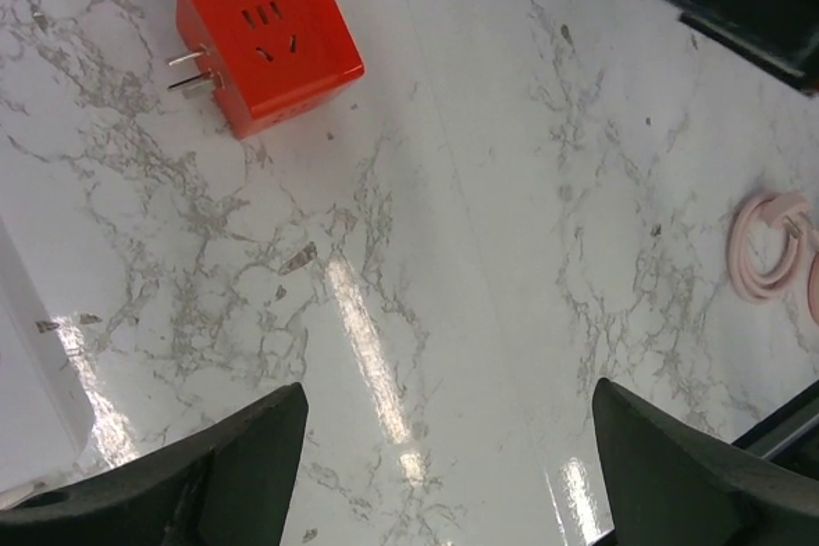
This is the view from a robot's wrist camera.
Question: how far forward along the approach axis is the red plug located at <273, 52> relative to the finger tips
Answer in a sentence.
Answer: Depth-wise, along the approach, the red plug located at <273, 52> lies in front of the fingers by 0.158 m.

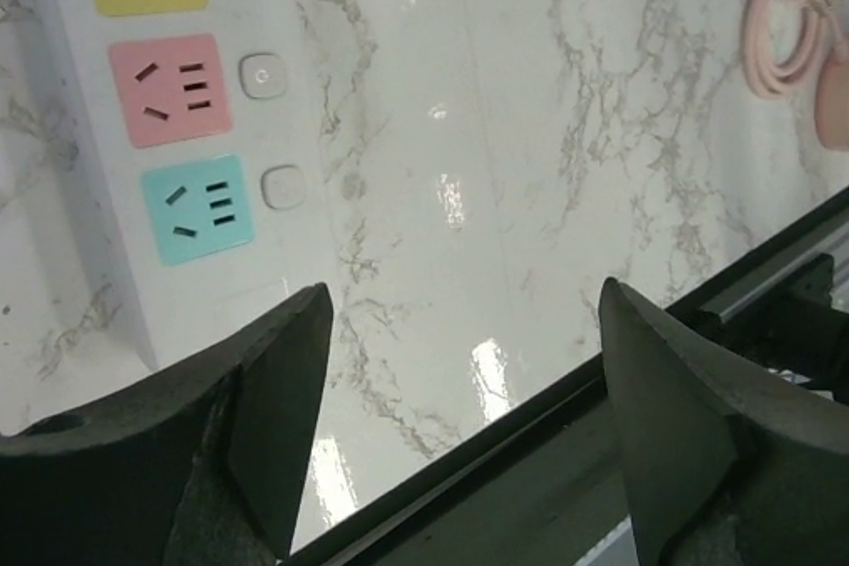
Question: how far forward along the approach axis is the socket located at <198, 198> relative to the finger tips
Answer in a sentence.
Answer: Depth-wise, along the approach, the socket located at <198, 198> lies in front of the fingers by 0.071 m.

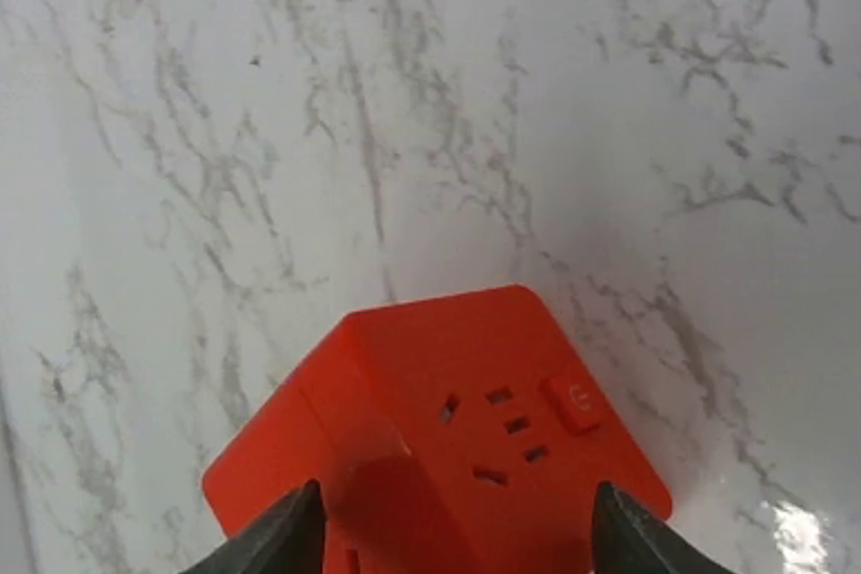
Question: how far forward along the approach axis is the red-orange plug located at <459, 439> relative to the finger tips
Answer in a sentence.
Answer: Depth-wise, along the approach, the red-orange plug located at <459, 439> lies in front of the fingers by 0.008 m.

